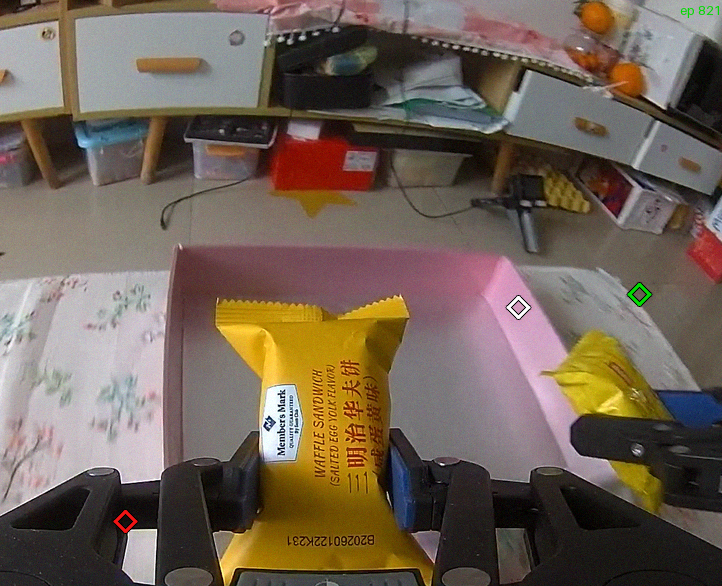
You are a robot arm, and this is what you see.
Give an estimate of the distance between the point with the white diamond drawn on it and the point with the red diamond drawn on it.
32.2 cm.
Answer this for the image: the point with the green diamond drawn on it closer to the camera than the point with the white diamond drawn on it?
No.
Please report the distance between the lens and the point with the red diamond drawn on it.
8.0 cm.
